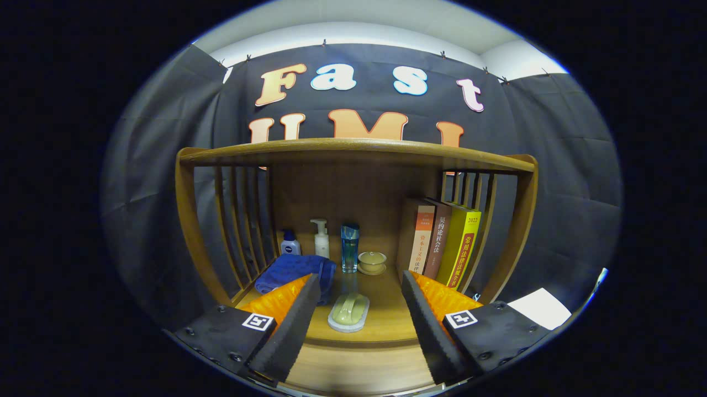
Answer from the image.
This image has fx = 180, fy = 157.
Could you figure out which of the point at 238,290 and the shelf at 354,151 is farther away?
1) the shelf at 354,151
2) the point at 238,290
2
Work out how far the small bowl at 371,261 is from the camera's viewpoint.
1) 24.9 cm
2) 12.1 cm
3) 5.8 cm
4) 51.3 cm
4
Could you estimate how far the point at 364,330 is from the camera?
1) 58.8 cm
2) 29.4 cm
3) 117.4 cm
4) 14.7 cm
2
